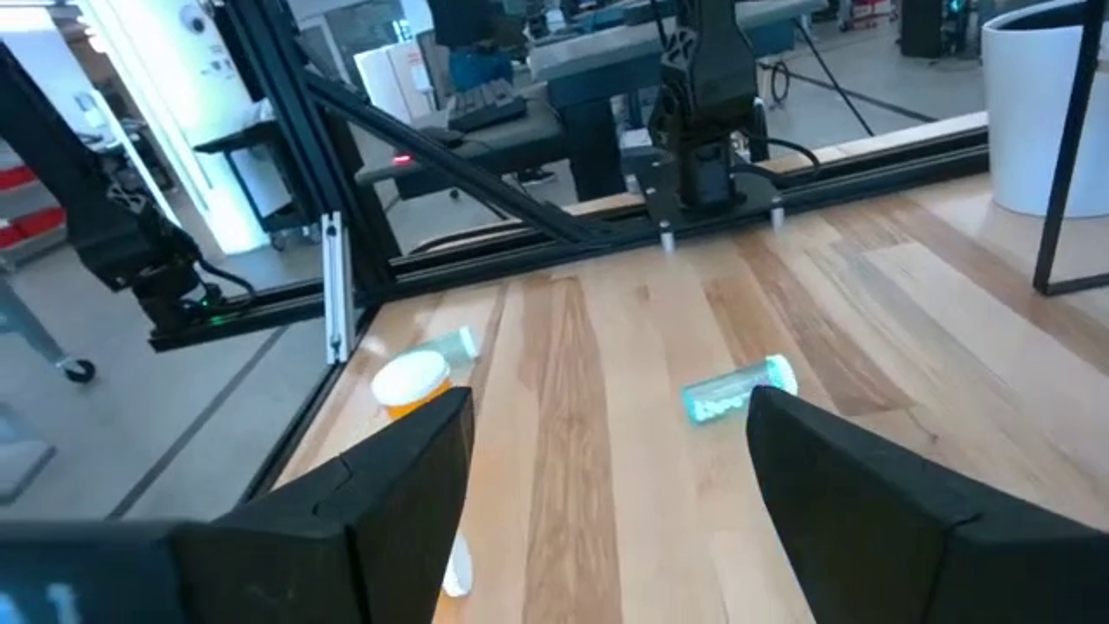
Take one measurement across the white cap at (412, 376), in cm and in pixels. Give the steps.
True size ≈ 4.4 cm
Opposite edges: (374, 396), (444, 361)
Size in the image = √((444 - 374)² + (396 - 361)²) = 78 px
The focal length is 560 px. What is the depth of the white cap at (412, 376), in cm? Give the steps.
Distance from the camera = focal length · true size / size in the image = 560 · 4.4 / 78 = 31.6 cm
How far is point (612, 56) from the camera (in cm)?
85.9
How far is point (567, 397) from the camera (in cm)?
38.6
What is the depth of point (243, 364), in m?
2.48
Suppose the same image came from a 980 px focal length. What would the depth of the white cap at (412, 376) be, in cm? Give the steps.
Distance from the camera = focal length · true size / size in the image = 980 · 4.4 / 78 = 55.3 cm
